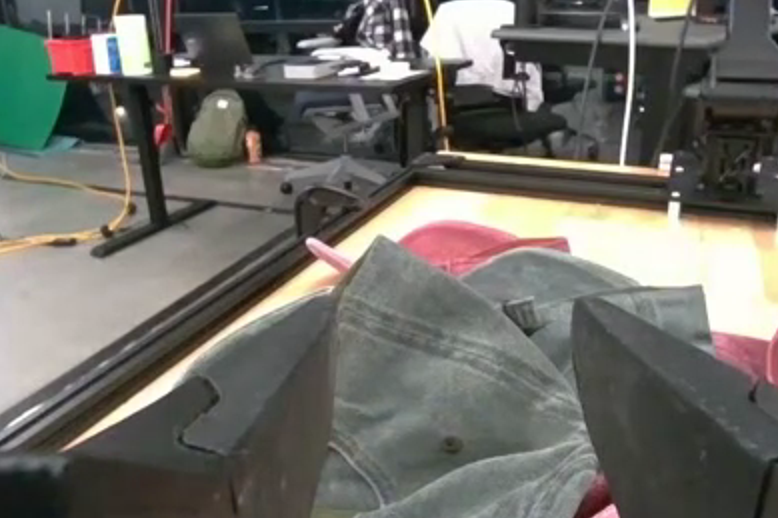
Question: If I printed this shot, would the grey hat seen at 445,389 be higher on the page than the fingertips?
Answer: No

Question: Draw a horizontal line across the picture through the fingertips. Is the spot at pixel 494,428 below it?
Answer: Yes

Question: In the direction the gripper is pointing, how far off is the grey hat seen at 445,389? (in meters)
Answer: About 0.161 m

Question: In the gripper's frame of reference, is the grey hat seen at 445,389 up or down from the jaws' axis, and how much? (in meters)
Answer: Down: 0.125 m

